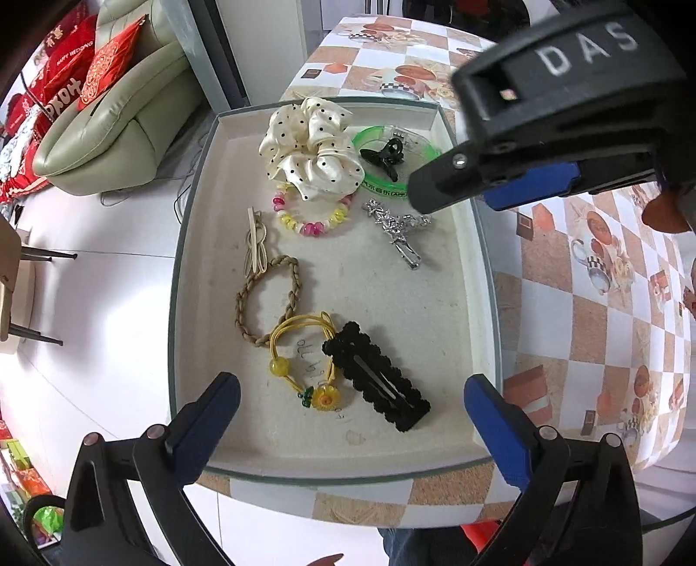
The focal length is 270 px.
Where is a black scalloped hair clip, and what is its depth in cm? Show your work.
Location: (370, 372)
Edges: (361, 391), (391, 364)
Apparent span = sqrt((391 - 361)**2 + (391 - 364)**2) = 40 px
Actual span ~ 2.7 cm
Depth = focal length * actual span / apparent span = 270 * 2.7 / 40 = 18.2 cm
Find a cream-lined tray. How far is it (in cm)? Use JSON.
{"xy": [433, 319], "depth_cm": 18.7}
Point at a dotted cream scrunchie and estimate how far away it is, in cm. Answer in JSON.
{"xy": [305, 148], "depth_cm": 17.8}
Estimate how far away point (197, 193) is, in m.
0.180
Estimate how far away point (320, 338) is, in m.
0.180
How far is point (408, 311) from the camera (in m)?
0.187
